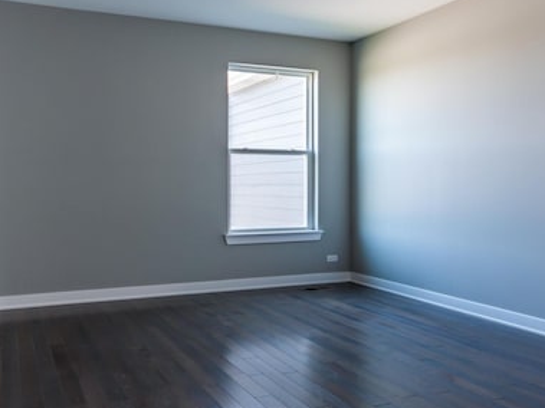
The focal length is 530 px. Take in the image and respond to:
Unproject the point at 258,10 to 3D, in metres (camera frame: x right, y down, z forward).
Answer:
(-0.14, -1.77, 4.81)

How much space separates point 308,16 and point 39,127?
8.79 ft

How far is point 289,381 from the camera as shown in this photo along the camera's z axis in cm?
296

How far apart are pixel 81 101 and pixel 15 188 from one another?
98cm

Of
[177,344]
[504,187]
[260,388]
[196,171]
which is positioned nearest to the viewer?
[260,388]

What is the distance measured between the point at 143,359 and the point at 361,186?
11.2 feet

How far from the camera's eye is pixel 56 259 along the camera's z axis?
465 cm

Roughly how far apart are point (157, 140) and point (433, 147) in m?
2.59

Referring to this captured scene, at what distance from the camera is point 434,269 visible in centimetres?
493

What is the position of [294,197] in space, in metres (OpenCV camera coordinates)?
(0.23, -0.07, 5.86)

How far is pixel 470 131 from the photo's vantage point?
456cm

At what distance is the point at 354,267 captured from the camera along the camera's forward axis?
19.8 ft

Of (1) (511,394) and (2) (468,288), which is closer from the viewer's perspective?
(1) (511,394)

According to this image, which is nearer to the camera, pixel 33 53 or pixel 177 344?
pixel 177 344

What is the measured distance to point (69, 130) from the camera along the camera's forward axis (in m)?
4.68

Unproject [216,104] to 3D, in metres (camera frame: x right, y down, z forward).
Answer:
(-0.58, -1.01, 5.31)

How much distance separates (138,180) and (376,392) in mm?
3076

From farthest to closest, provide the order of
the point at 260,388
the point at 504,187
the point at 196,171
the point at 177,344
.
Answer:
the point at 196,171
the point at 504,187
the point at 177,344
the point at 260,388

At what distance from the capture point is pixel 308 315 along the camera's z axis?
447 centimetres

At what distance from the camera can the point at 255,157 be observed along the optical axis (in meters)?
5.59

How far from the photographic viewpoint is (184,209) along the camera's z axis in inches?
205

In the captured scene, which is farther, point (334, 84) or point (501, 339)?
point (334, 84)

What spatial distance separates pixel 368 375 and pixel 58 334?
220cm
